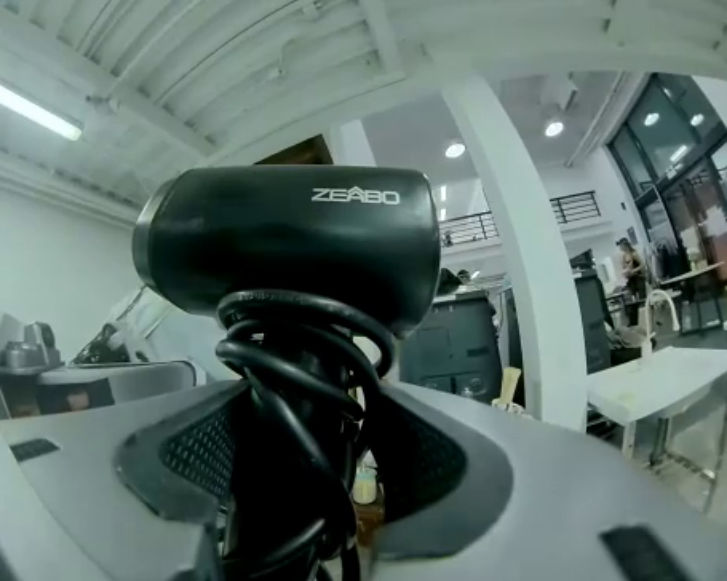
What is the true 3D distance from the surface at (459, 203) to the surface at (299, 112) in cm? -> 615 cm
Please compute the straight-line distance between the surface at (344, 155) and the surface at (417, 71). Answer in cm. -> 75 cm
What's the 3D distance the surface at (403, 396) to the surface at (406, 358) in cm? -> 130 cm
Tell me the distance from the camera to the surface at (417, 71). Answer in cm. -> 117 cm
